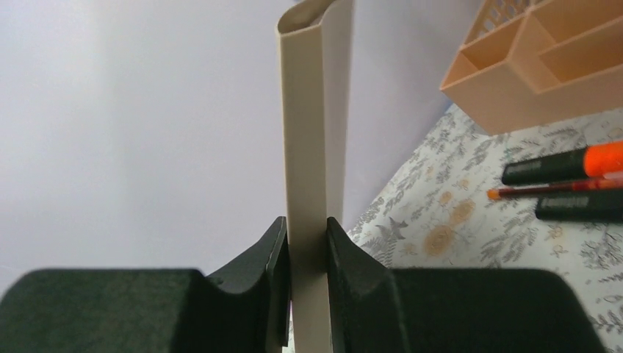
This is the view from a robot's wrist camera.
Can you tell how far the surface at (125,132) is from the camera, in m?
0.443 metres
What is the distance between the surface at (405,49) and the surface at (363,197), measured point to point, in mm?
237 millimetres
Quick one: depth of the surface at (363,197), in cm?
52.7 centimetres
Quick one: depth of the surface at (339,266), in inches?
3.4 inches
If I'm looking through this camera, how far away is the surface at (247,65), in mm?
441 millimetres
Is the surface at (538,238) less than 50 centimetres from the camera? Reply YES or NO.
YES
